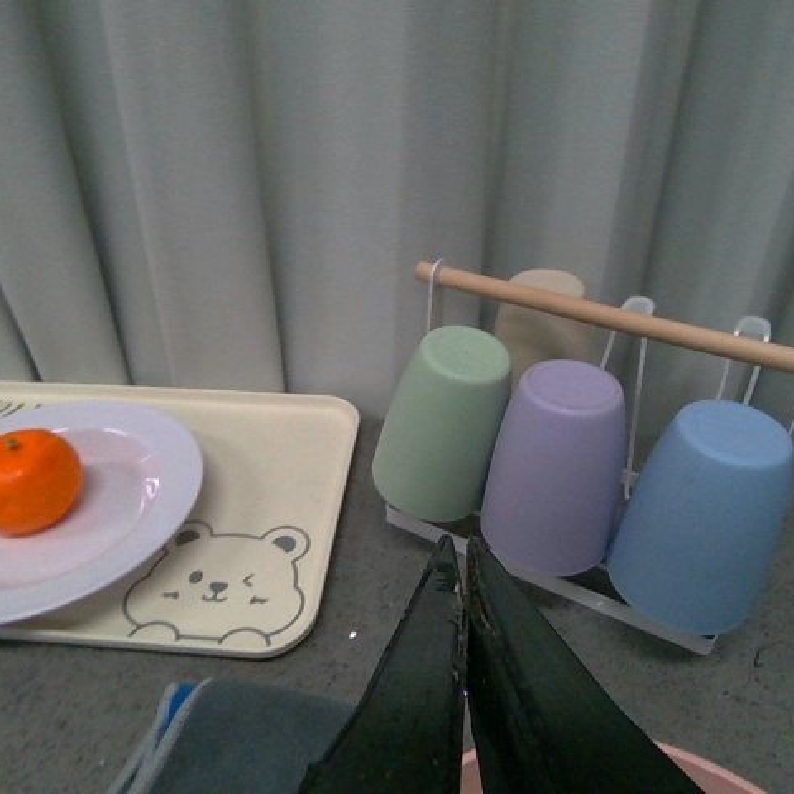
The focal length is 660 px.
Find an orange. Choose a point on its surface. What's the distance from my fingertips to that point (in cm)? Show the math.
Where the fingertips would meet: pixel (441, 553), depth ≈ 10.0 cm
Orange: pixel (22, 478), depth ≈ 43.9 cm
Ahead = object depth − fingertip depth = 43.9 − 10.0 = 33.9 cm
Right of the fingertips ≈ -25.4 cm
Down from the fingertips ≈ 2.7 cm
Distance = √(ahead² + right² + down²) = √(33.9² + (-25.4)² + 2.7²) = 42.4 cm
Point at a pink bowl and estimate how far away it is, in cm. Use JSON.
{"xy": [695, 768], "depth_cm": 23.5}
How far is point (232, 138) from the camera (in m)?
0.464
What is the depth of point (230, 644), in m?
0.394
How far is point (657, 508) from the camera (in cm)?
32.2
